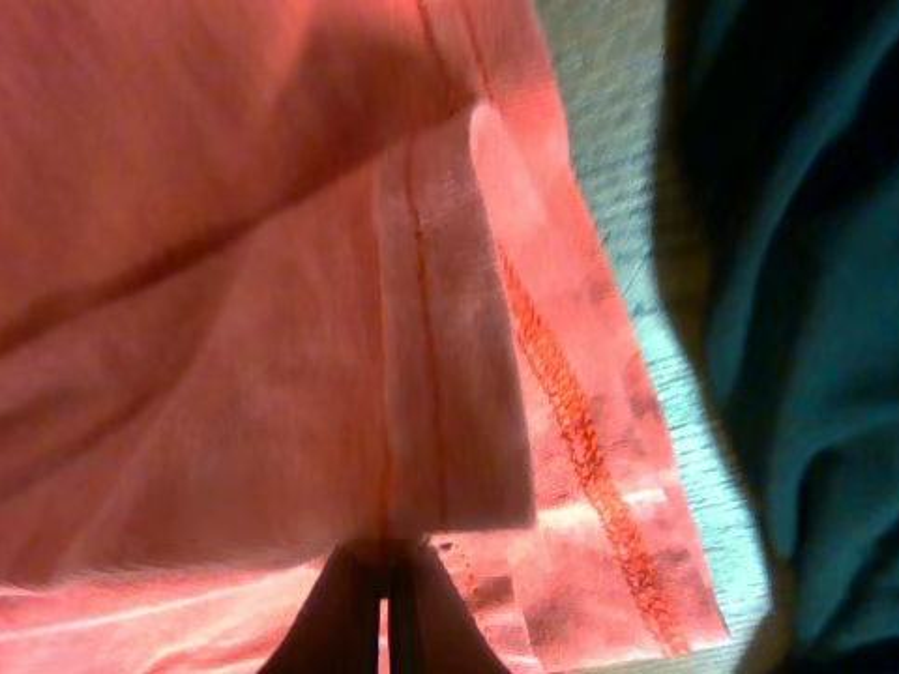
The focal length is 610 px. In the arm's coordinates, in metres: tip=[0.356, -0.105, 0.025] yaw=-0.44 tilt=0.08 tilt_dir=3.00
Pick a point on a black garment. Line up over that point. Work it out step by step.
Black garment: pixel (834, 124)
Going straight down, the gripper lands at: (393, 444)
Error right in the picture ≈ 0.058 m
Error up in the picture ≈ 0.064 m
Picture right, in the arm's axes = (cos(yaw), sin(yaw)) = (cos(-0.44), sin(-0.44)) = (0.905, -0.426)
Picture up, in the arm's axes = (-sin(yaw), cos(yaw)) = (0.426, 0.905)
Move = error right * picture right + error up * picture up = 0.058 * (0.905, -0.426) + 0.064 * (0.426, 0.905) = (0.080, 0.033) m
New position = tip + move = (0.356, -0.105) + (0.080, 0.033) = (0.436, -0.072) m
Distance to move = sqrt(0.080^2 + 0.033^2) = 0.087 m
Lined up already (within 0.02 m)? 0.087 >= 0.02, so no
